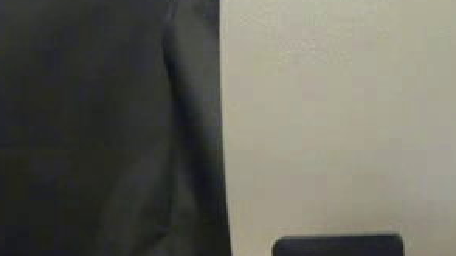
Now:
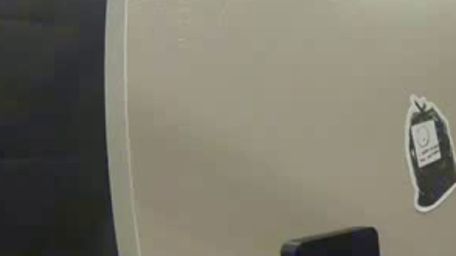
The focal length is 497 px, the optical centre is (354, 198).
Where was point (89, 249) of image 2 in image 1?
[85, 254]
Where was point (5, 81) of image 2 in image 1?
out of view
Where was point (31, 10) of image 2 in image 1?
out of view
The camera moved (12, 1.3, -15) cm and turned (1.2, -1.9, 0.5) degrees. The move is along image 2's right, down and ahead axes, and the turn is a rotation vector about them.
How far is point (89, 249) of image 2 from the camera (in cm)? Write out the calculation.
In image 1: (85, 254)
Lens distortion: too large to triangulate
Depth by eye: about 103.8 cm
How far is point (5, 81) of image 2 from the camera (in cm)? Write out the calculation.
In image 1: out of view, so can't triangulate
Depth by eye: about 89.7 cm
